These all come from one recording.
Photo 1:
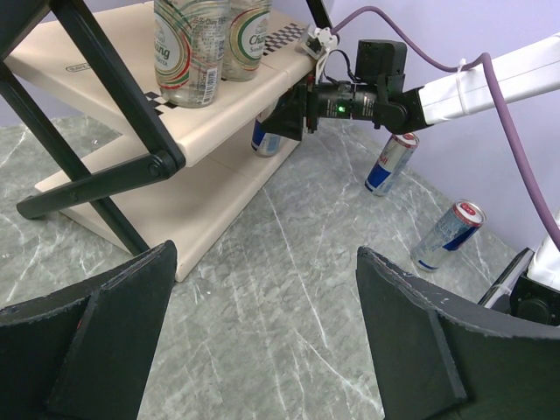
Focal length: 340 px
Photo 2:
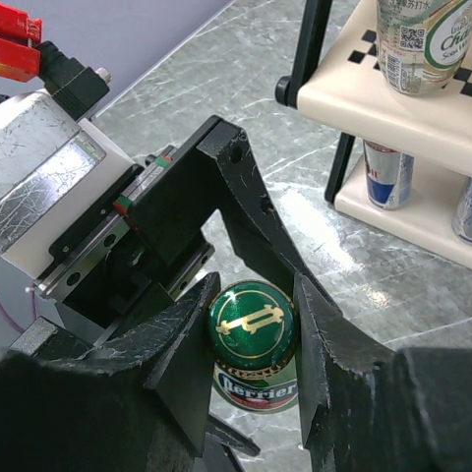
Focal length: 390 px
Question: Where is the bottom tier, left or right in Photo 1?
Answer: left

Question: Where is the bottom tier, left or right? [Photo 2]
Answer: right

